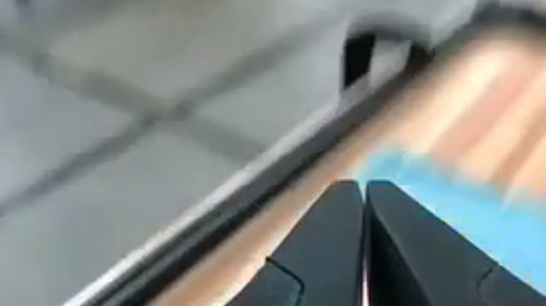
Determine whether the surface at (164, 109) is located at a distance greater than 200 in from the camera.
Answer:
nope
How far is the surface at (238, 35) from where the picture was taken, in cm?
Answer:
approximately 308.3 cm
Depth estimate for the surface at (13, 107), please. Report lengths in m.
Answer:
approximately 2.551 m
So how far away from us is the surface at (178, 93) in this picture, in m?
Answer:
approximately 2.600 m
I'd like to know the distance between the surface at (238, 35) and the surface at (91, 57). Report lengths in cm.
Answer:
approximately 67.5 cm
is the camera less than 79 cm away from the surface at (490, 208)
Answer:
yep
